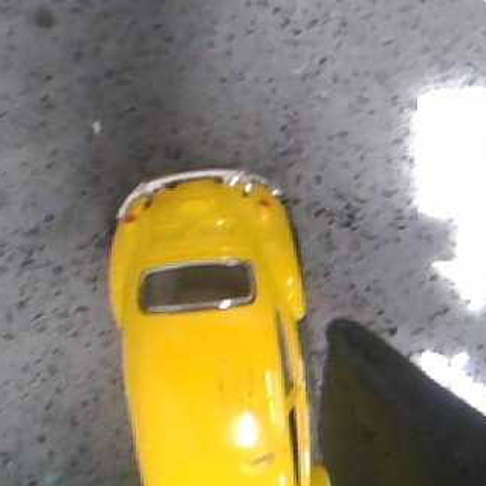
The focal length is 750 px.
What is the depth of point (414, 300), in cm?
18.2
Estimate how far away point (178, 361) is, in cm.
16.2
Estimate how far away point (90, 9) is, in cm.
18.6
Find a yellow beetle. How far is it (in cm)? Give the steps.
Pixel: (207, 285)
Opposite edges: (128, 400), (304, 378)
Apparent size = sqrt((304 - 128)^2 + (400 - 378)^2) = 177 px
Actual size: about 3.9 cm
Depth = focal length * actual size / apparent size = 750 * 3.9 / 177 = 16.5 cm
